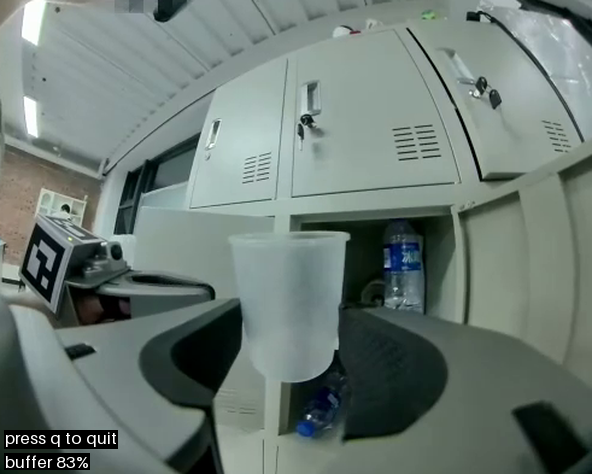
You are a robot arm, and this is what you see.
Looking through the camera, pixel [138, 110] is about 147.9 cm away.
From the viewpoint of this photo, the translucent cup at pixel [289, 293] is 7.9 cm away.
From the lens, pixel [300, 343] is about 8.4 cm away.
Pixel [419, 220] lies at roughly 41.8 cm from the camera.
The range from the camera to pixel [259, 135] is 35.2 cm.
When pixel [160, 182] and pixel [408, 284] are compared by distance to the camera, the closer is pixel [408, 284].
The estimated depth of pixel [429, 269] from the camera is 37.9 cm.
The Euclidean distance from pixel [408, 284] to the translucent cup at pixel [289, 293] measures 28.5 cm.
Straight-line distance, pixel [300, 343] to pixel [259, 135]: 38.9 cm.
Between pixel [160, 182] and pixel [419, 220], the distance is 297.8 cm.
